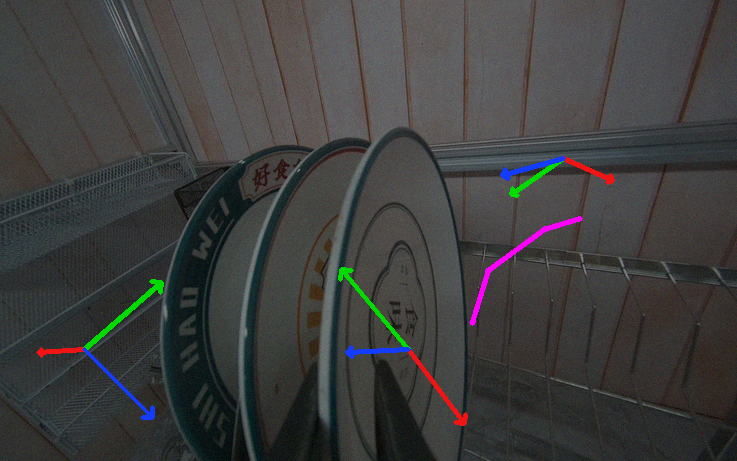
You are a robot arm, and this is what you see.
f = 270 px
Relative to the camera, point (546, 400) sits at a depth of 46.2 cm.
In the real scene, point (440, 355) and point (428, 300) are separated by 3.9 cm, point to point.
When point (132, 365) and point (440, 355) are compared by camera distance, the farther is point (132, 365).
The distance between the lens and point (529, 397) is 46.8 cm.
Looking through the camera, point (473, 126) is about 37.6 cm away.
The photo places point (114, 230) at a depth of 45.5 cm.
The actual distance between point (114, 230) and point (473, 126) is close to 62.2 cm.
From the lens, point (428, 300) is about 16.8 cm away.
